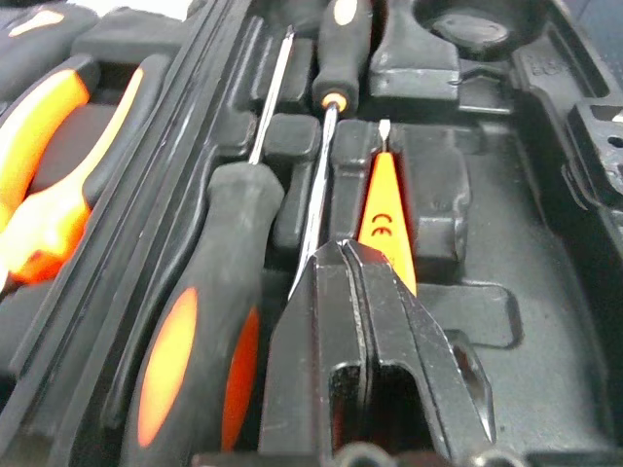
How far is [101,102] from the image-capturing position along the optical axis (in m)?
0.15

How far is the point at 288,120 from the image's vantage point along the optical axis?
133 mm

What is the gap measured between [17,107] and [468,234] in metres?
0.16

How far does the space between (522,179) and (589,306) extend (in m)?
0.05

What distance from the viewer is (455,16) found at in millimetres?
178

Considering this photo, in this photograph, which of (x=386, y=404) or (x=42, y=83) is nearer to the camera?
(x=386, y=404)

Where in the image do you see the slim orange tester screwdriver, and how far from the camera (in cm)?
(381, 209), 11.2 cm

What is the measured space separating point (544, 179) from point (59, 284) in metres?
0.15

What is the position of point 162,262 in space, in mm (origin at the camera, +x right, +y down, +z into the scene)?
(-39, 8, 101)

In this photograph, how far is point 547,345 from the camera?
10.4 cm

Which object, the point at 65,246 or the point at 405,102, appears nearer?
the point at 65,246

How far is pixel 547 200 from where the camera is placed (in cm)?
12.8

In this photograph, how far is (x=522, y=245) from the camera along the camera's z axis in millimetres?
122

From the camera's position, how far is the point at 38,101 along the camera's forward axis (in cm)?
13.6

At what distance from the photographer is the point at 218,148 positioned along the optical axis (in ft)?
0.42

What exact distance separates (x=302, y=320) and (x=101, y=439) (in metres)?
0.05

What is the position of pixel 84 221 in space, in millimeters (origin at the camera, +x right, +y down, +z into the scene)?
(-65, -3, 109)
